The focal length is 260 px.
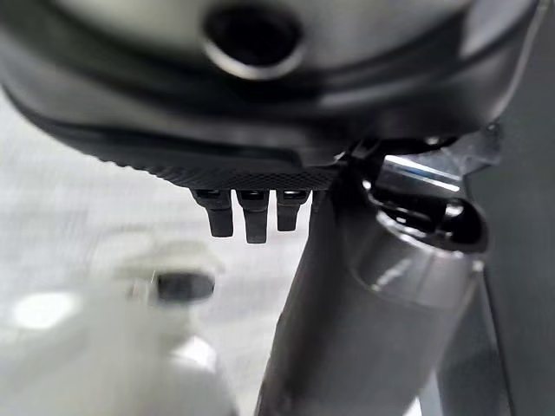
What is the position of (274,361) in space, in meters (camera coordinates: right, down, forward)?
(-0.005, 0.048, 0.087)

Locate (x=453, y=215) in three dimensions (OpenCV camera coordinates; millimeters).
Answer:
(40, -1, 65)

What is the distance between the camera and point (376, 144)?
0.060 m

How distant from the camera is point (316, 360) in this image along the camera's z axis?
70 millimetres

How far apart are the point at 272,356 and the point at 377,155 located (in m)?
0.073

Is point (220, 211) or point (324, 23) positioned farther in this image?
point (220, 211)

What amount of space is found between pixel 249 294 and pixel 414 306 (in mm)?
555

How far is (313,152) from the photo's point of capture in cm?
6.0

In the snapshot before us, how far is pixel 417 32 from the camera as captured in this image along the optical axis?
0.041 meters

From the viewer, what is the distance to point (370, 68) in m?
0.045

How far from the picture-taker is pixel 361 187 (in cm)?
6.3

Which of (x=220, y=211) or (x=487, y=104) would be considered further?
(x=220, y=211)

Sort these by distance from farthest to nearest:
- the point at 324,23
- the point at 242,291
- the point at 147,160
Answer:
the point at 242,291
the point at 147,160
the point at 324,23

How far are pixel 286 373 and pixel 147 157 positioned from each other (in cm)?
7.2

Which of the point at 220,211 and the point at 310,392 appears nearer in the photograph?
the point at 310,392

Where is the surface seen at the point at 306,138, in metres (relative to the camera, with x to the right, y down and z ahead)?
(0.004, -0.017, 0.056)

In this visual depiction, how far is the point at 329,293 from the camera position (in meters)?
0.064

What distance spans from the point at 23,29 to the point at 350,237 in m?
0.069

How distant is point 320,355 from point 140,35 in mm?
78

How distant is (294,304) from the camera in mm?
77

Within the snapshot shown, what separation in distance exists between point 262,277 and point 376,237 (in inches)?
22.18

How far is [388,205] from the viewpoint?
0.064 meters

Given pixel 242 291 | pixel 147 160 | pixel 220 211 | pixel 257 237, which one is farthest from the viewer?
pixel 242 291
